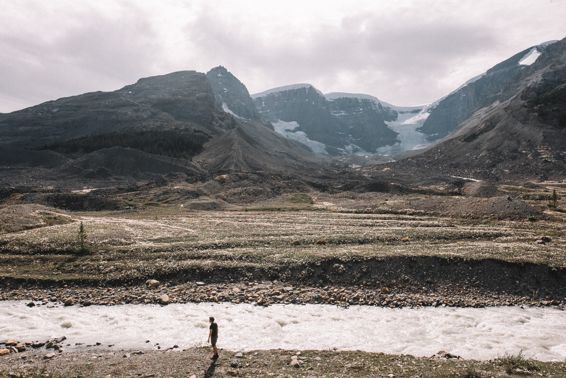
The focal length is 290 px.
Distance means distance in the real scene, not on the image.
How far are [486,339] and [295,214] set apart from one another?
2038 inches

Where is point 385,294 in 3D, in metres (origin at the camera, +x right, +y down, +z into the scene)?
(9.19, 9.49, 26.55)

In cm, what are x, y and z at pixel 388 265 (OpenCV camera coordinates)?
(1095, 796, 3062)

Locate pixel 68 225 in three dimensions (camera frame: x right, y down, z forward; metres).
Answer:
(-34.83, 5.93, 47.81)

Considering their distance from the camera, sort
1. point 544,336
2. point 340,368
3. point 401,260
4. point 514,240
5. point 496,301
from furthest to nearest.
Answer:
point 514,240, point 401,260, point 496,301, point 544,336, point 340,368

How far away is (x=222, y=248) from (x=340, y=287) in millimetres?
17068

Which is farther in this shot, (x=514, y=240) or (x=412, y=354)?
(x=514, y=240)

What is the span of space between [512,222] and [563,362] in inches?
1653

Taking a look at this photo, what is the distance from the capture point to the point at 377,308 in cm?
2442

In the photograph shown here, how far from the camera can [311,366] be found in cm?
1547

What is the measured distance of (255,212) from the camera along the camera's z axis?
251 feet

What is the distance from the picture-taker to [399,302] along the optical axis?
25.1m

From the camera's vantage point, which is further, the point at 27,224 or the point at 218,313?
the point at 27,224

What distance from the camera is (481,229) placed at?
4569 centimetres

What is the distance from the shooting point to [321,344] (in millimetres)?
18906

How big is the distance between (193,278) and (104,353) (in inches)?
503

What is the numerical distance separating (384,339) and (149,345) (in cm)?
1530

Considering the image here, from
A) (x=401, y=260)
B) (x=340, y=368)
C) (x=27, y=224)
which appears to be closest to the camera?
(x=340, y=368)

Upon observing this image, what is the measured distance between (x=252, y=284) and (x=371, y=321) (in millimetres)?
11764

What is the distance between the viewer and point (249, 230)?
49.3 metres

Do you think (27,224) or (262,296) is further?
(27,224)

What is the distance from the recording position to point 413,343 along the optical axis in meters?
19.2

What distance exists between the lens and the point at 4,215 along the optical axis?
153 feet
